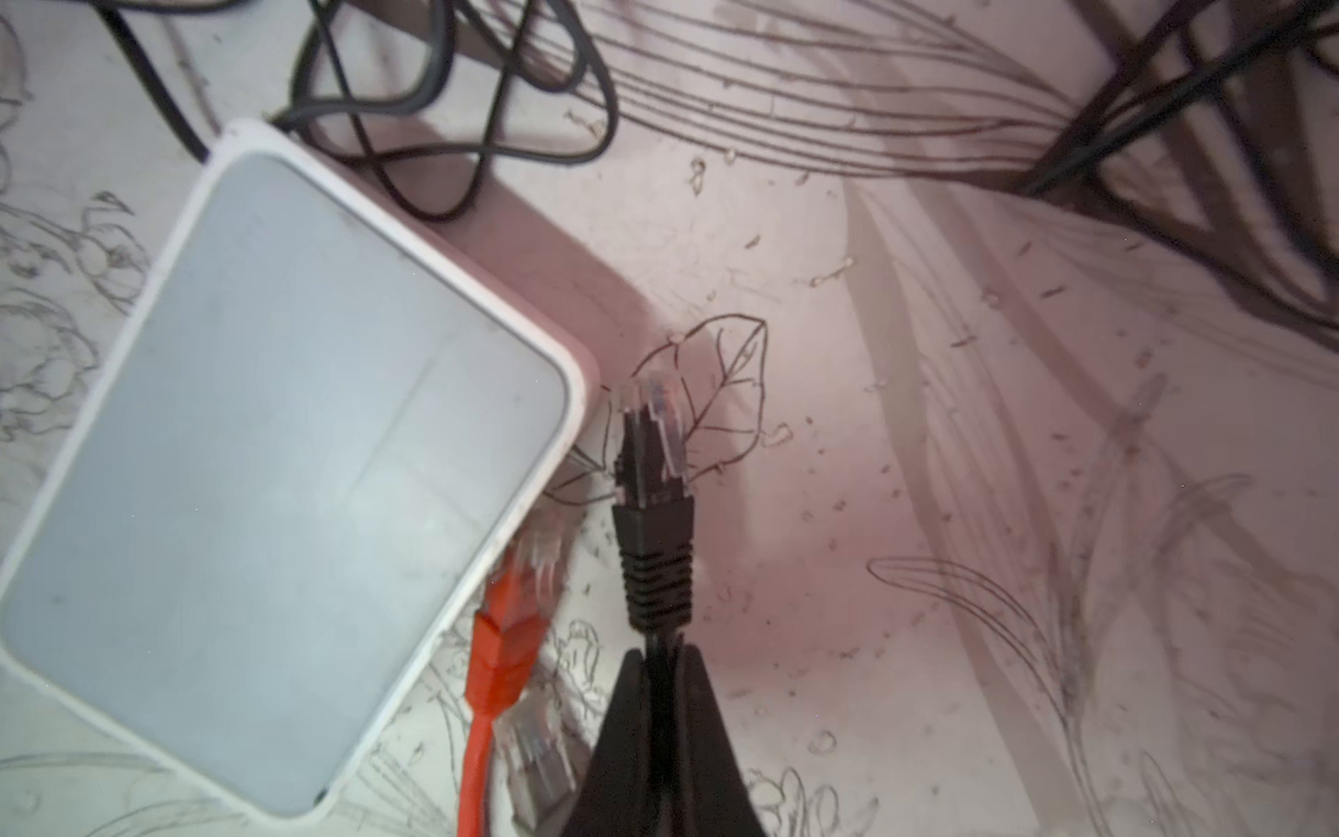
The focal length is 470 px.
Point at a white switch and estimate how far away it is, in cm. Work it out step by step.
Location: (290, 471)
Edge pixels: (115, 737), (430, 236)
Size in pixels = √((430 - 115)² + (737 - 236)²) = 592 px
Real size ≈ 10.4 cm
Depth = focal length × real size / size in pixels = 470 × 10.4 / 592 = 8.3 cm
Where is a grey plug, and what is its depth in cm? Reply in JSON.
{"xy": [539, 761], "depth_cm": 10.8}
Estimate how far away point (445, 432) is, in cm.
7.9
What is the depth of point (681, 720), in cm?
7.3
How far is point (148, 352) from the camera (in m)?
0.077
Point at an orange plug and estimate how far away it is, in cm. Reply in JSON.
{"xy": [511, 637], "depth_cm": 9.5}
